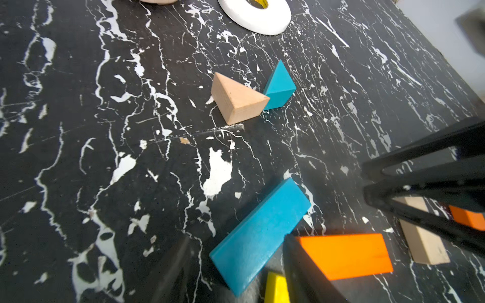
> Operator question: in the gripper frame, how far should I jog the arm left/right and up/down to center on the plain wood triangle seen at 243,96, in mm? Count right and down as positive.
[5, -57]
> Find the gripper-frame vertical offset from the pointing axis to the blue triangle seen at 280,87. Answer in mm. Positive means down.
-61
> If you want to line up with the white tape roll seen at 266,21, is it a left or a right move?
right
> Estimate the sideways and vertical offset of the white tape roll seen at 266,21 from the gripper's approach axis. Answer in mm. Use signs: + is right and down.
[43, -129]
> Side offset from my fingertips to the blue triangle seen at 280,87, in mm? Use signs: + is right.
43
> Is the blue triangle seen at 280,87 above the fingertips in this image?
yes
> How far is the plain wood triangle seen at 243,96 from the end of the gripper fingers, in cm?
11.1
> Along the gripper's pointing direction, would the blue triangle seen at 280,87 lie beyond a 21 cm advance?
no
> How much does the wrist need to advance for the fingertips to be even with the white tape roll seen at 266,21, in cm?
23.5
